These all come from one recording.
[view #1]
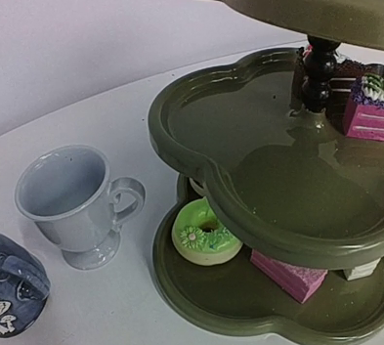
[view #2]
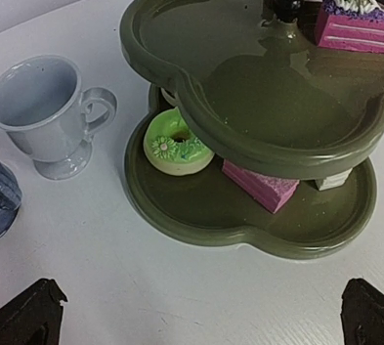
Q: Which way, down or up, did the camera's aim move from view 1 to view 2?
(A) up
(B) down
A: (B)
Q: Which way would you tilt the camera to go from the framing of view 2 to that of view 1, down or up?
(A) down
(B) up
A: (B)
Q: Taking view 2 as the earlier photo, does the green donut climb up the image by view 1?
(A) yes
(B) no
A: (B)
